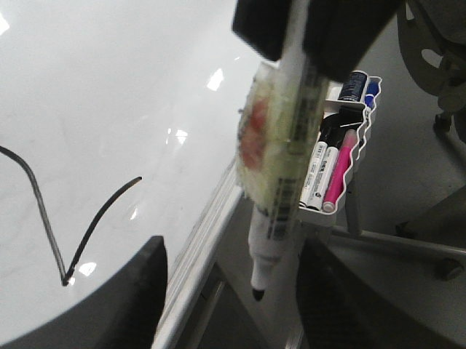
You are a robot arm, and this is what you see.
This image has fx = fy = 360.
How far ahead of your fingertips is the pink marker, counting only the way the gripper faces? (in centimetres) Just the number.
32.6

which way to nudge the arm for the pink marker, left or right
right

